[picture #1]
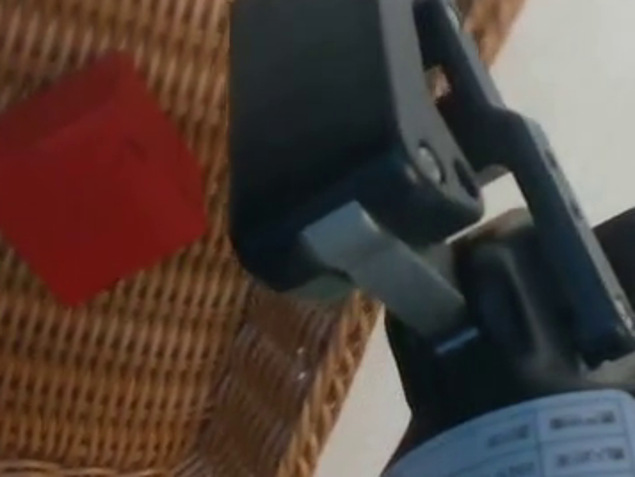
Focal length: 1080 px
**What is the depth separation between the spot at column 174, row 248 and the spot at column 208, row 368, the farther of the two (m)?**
0.072

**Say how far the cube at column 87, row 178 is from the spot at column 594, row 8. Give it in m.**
0.189

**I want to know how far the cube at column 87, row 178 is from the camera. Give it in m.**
0.322

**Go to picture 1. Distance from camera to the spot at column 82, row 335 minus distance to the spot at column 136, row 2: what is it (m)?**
0.053

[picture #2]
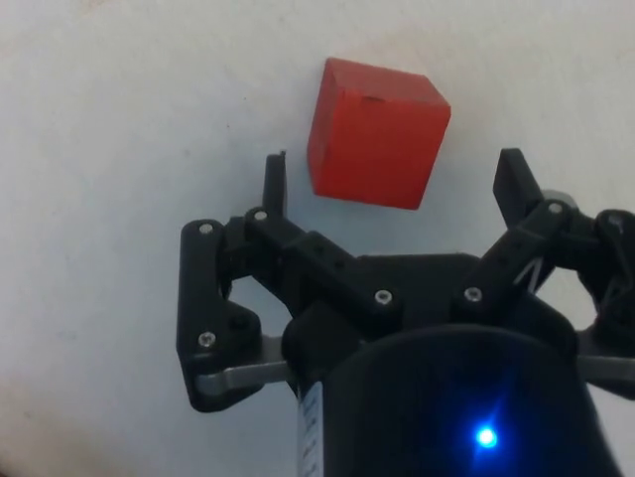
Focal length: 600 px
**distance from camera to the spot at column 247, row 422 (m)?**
0.405

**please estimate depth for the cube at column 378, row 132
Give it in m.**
0.251

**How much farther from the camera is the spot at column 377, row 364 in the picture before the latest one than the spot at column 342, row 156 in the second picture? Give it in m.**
0.184

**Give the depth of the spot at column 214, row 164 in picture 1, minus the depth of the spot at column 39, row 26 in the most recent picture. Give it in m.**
0.110

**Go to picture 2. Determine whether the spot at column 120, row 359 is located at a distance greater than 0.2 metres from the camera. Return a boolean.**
true

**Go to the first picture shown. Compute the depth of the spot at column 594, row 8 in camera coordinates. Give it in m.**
0.384

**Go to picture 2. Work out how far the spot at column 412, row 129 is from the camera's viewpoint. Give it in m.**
0.252

